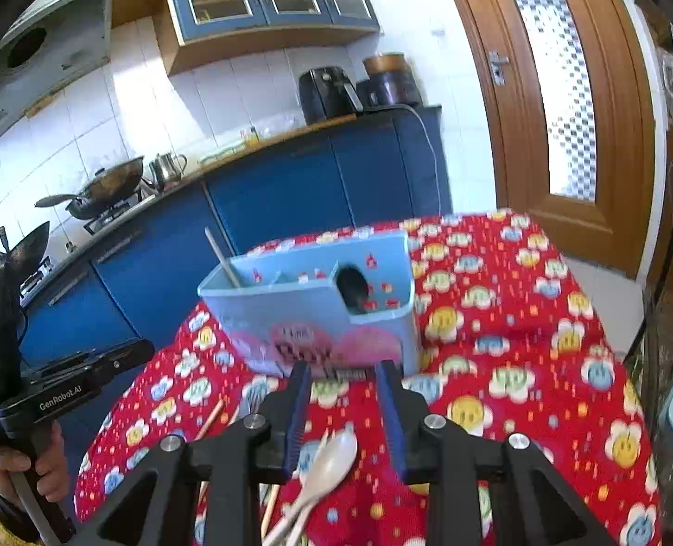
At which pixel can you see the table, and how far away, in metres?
[517,308], 0.248 metres

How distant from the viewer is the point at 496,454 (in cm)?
5.8

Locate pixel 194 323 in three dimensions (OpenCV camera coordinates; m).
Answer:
(-0.226, 0.076, 0.408)

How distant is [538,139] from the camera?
968 mm

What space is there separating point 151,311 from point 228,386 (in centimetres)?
56.4

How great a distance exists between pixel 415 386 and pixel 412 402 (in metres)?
0.14

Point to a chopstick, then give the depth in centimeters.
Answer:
(221, 257), 28.4 centimeters

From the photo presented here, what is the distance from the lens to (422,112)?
1.22 meters

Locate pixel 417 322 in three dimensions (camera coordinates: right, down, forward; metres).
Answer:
(0.069, 0.041, 0.232)

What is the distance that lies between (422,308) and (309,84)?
3.959 feet

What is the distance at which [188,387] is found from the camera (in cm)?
29.0

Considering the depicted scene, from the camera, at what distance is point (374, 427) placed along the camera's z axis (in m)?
0.20

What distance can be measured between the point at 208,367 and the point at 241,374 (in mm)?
58

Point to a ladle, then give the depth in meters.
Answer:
(352, 285), 0.247 meters

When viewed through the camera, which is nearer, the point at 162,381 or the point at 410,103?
the point at 162,381

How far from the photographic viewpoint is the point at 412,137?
121.2 cm

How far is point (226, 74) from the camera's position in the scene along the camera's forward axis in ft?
3.42

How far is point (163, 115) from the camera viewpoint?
0.93m

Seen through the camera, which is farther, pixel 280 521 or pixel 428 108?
pixel 428 108

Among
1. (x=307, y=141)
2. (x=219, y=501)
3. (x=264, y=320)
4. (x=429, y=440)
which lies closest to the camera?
(x=219, y=501)
